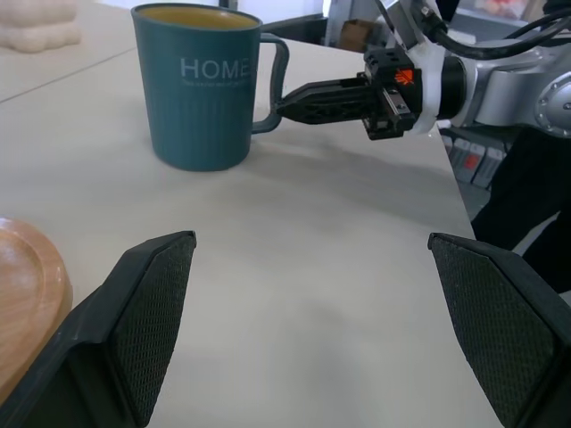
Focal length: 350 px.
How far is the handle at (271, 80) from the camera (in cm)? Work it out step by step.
Actual span ≈ 7.3 cm
Edges: (267, 132), (276, 35)
Span in the image = √((276 - 267)² + (132 - 35)²) = 97 px
Distance from the camera = focal length · actual span / span in the image = 350 · 7.3 / 97 = 26.3 cm
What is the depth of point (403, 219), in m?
0.244
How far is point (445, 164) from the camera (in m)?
0.318
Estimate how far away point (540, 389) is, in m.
0.061
